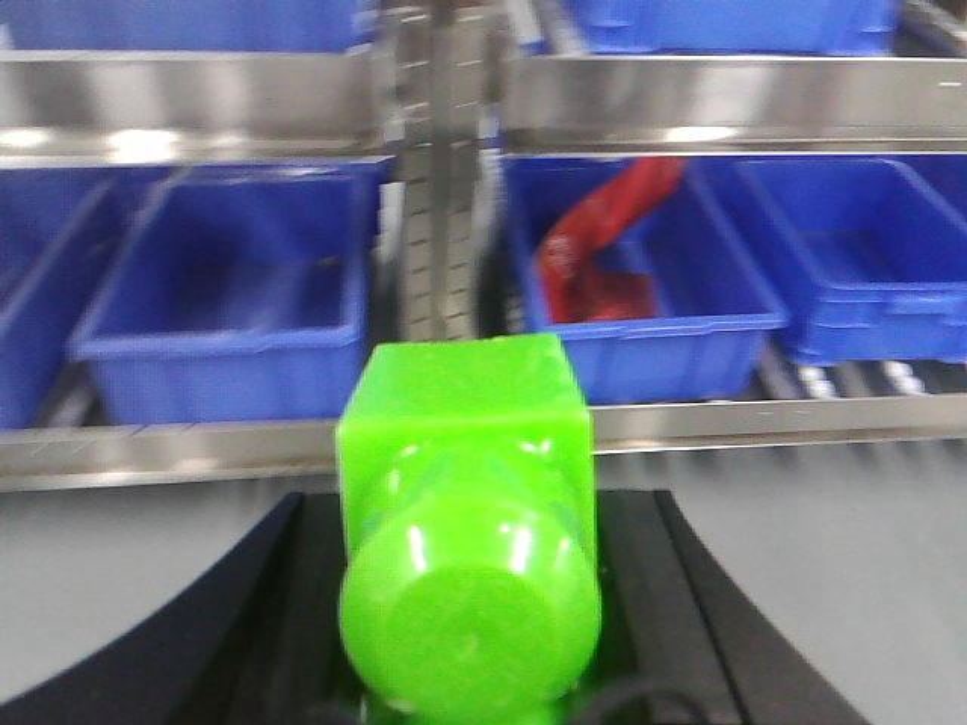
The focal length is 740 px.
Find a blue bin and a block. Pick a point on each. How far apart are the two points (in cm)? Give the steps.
Blue bin: at (664, 357), depth ≈ 99.3 cm
Block: at (460, 453), depth ≈ 9.5 cm
Gap across the image ≈ 26.5 cm
Depth gap = 99.3 − 9.5 = 89.8 cm
Distance = √(gap across the image² + depth gap²) = √(26.5² + 89.8²) = 93.6 cm
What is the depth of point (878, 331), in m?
1.13
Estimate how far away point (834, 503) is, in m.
1.49
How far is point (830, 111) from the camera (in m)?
0.76
